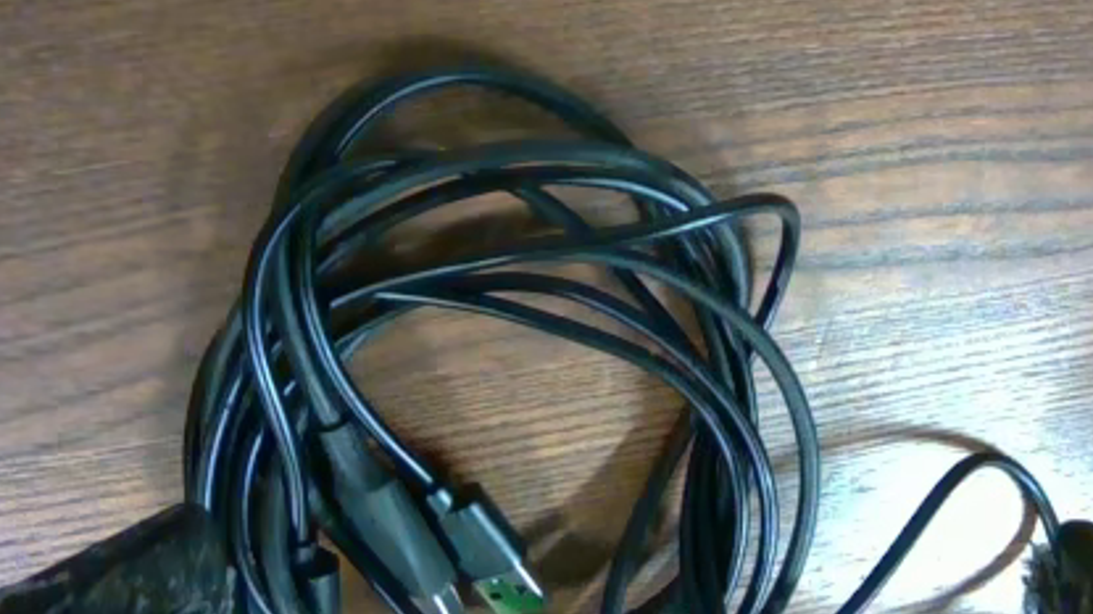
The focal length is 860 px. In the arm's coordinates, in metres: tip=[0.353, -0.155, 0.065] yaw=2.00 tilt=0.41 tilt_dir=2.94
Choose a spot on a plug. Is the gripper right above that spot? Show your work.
Plug: pixel (480, 536)
Where the gripper would land: (552, 381)
Gap right in the picture ≈ -0.014 m
Gap up in the picture ≈ -0.026 m
Picture right, in the arm's axes = (cos(yaw), sin(yaw)) = (cos(2.00), sin(2.00)) = (-0.416, 0.909)
Picture up, in the arm's axes = (-sin(yaw), cos(yaw)) = (-0.909, -0.416)
Move = gap right × picture right + gap up × picture up = -0.014 × (-0.416, 0.909) + (-0.026) × (-0.909, -0.416) = (0.029, -0.002) m
Target = tip + move = (0.353, -0.155) + (0.029, -0.002) = (0.382, -0.157) m
Distance to move = √(0.029² + (-0.002)²) = 0.029 m
Lined up (within 0.02 m)? 0.029 ≥ 0.02, so no
